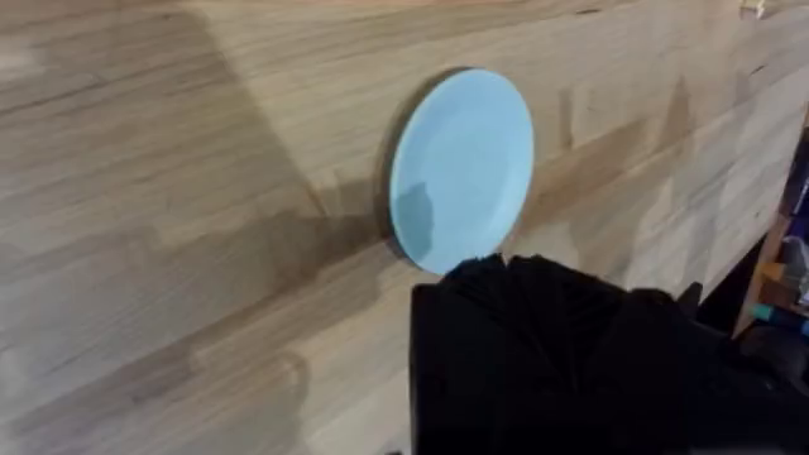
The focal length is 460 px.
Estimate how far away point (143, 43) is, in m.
0.148
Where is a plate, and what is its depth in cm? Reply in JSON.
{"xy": [462, 168], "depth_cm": 25.8}
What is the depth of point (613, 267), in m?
0.448
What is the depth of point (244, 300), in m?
0.197
